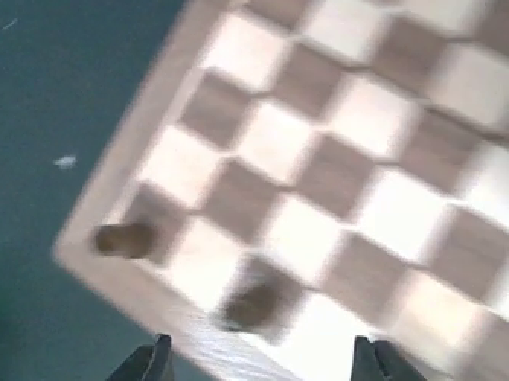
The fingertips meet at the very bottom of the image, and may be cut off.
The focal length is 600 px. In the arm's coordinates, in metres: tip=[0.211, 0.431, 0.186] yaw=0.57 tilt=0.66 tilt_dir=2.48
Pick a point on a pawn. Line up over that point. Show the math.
Pawn: pixel (133, 241)
Spot straight below the gripper: (354, 307)
Offset right in the image ≈ -0.094 m
Offset up in the image ≈ 0.027 m
Image right, in the arm's axes = (cos(yaw), sin(yaw)) = (cos(0.57), sin(0.57)) = (0.842, 0.540)
Image up, in the arm's axes = (-sin(yaw), cos(yaw)) = (-0.540, 0.842)
Move = offset right × image right + offset up × image up = -0.094 × (0.842, 0.540) + 0.027 × (-0.540, 0.842) = (-0.094, -0.028) m
Target = tip + move = (0.211, 0.431) + (-0.094, -0.028) = (0.117, 0.403) m
Length of the move = √((-0.094)² + (-0.028)²) = 0.098 m
Lined up to begin with (within 0.02 m)? 0.098 ≥ 0.02, so no
